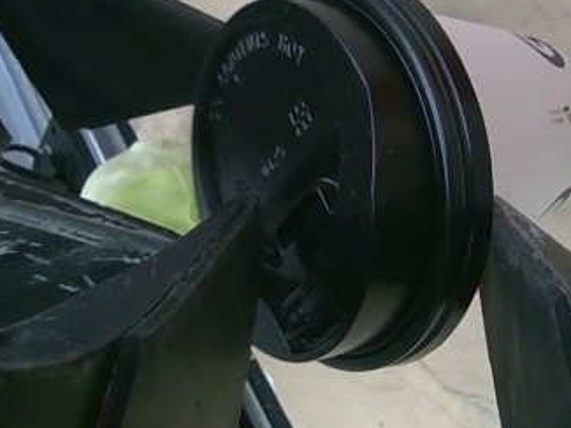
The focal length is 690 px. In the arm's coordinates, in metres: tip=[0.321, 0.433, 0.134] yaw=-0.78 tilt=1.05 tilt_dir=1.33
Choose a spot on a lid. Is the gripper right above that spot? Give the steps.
Lid: pixel (336, 107)
Going straight down, the gripper lands at: (365, 209)
Offset right in the picture ≈ 0.008 m, after correcting for the viewing angle (in raw pixels, the point is left of the landing spot)
Offset up in the picture ≈ 0.022 m
Picture right, in the arm's axes = (cos(yaw), sin(yaw)) = (cos(-0.78), sin(-0.78)) = (0.711, -0.703)
Picture up, in the arm's axes = (-sin(yaw), cos(yaw)) = (0.703, 0.711)
Move = offset right * picture right + offset up * picture up = 0.008 * (0.711, -0.703) + 0.022 * (0.703, 0.711) = (0.021, 0.010) m
Goal = tip + move = (0.321, 0.433) + (0.021, 0.010) = (0.342, 0.443) m
Distance to move = sqrt(0.021^2 + 0.010^2) = 0.023 m
Lined up (within 0.02 m)? 0.023 >= 0.02, so no
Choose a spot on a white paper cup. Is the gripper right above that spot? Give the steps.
White paper cup: pixel (543, 114)
Going straight down, the gripper lands at: (365, 209)
Offset right in the picture ≈ 0.005 m
Offset up in the picture ≈ 0.019 m
Picture right, in the arm's axes = (cos(yaw), sin(yaw)) = (cos(-0.78), sin(-0.78)) = (0.711, -0.703)
Picture up, in the arm's axes = (-sin(yaw), cos(yaw)) = (0.703, 0.711)
Move = offset right * picture right + offset up * picture up = 0.005 * (0.711, -0.703) + 0.019 * (0.703, 0.711) = (0.017, 0.010) m
Goal = tip + move = (0.321, 0.433) + (0.017, 0.010) = (0.338, 0.443) m
Distance to move = sqrt(0.017^2 + 0.010^2) = 0.01972 m
Lined up (within 0.02 m)? 0.01972 < 0.02, so yes
